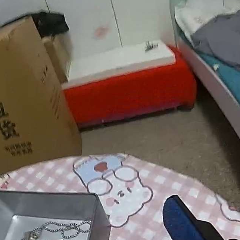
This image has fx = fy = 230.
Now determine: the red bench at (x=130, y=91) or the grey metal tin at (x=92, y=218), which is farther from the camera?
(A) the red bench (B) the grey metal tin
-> A
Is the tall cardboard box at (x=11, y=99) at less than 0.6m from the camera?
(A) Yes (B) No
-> B
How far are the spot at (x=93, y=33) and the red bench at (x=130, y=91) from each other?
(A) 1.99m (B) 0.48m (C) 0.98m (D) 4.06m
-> B
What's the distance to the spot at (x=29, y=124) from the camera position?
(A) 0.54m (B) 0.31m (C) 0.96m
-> C
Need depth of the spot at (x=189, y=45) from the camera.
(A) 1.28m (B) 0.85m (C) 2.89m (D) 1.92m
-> A
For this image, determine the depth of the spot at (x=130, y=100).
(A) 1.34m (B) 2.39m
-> A
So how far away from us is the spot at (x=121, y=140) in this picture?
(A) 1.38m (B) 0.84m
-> A
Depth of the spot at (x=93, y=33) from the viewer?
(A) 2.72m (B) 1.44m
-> B
